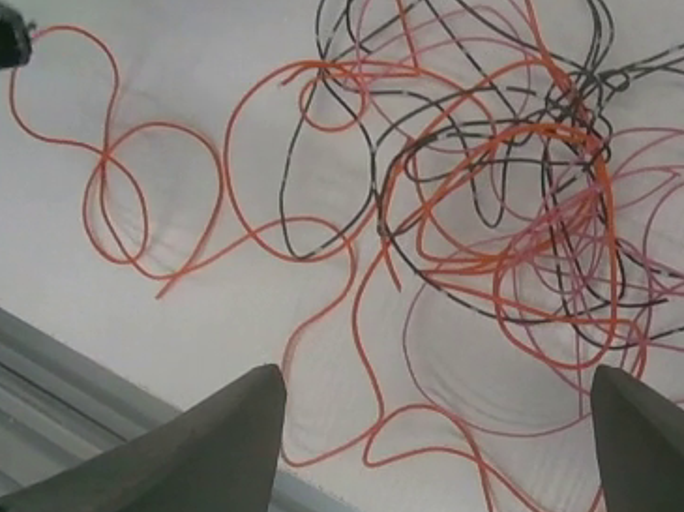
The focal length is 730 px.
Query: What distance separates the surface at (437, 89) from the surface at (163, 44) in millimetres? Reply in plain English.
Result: approx 154 mm
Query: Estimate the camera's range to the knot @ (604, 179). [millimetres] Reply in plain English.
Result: Close to 289 mm.
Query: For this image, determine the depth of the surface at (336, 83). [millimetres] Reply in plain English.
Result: I'd estimate 350 mm.
